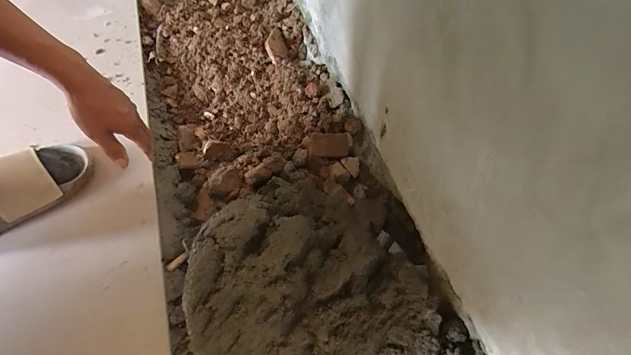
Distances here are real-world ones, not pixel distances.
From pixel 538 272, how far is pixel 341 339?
242mm

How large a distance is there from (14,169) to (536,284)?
66.6cm

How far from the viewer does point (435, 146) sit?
1.119 feet

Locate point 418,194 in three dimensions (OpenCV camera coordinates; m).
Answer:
(0.130, 0.022, 0.401)

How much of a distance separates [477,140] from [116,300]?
493 mm

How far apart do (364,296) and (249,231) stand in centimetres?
16.9

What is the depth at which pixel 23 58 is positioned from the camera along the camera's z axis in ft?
1.091

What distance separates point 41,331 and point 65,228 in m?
0.142

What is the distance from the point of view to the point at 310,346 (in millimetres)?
402

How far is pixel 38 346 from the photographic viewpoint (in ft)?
1.374

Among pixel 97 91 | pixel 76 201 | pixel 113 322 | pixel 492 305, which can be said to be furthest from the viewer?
pixel 76 201

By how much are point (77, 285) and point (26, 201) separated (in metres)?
0.144

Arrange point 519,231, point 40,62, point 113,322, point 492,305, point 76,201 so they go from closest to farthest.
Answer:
point 519,231 → point 492,305 → point 40,62 → point 113,322 → point 76,201

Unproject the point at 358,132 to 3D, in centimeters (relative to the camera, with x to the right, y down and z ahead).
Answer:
(7.8, -8.1, 57.3)

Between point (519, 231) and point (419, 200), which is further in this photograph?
point (419, 200)

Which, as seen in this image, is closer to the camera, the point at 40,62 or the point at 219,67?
the point at 40,62

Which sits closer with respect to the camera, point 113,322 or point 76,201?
point 113,322

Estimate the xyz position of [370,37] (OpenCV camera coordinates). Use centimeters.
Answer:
(7.7, -19.4, 43.8)

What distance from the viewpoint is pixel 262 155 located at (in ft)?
1.819

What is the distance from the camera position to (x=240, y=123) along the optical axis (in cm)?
61.5

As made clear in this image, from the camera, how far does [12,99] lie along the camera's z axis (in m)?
0.601

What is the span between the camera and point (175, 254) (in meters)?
0.484

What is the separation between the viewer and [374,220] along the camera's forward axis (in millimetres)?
496
